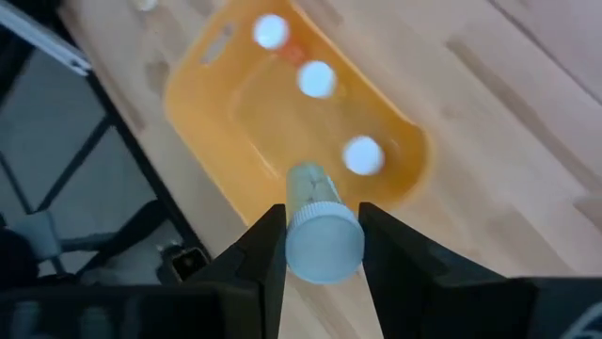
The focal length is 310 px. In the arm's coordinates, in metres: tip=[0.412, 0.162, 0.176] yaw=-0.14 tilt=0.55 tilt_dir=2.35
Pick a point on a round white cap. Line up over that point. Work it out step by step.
Round white cap: at (270, 29)
Spot straight below the gripper: (329, 219)
Error right in the picture ≈ -0.091 m
Error up in the picture ≈ 0.122 m
Picture right, in the arm's axes = (cos(yaw), sin(yaw)) = (cos(-0.14), sin(-0.14)) = (0.990, -0.140)
Picture up, in the arm's axes = (-sin(yaw), cos(yaw)) = (0.140, 0.990)
Move = error right · picture right + error up · picture up = -0.091 · (0.990, -0.140) + 0.122 · (0.140, 0.990) = (-0.073, 0.134) m
New position = tip + move = (0.412, 0.162) + (-0.073, 0.134) = (0.339, 0.296) m
Length of the move = √((-0.073)² + 0.134²) = 0.153 m
Lined up before moving (within 0.02 m)? 0.153 ≥ 0.02, so no
